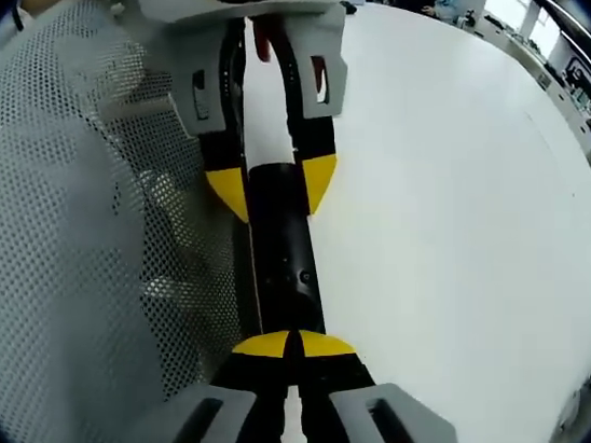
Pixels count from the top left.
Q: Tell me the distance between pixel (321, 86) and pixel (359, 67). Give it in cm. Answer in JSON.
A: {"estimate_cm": 20.6}
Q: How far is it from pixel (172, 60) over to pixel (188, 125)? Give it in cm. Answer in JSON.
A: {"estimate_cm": 3.7}
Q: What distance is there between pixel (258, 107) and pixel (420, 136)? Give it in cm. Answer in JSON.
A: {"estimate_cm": 16.9}
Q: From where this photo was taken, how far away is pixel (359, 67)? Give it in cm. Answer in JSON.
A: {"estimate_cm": 24.3}
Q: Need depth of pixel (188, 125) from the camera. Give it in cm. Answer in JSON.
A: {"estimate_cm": 10.2}
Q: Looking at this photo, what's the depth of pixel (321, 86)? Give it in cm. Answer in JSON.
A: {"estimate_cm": 10.4}
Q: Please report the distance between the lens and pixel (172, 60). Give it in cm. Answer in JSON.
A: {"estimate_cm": 7.7}
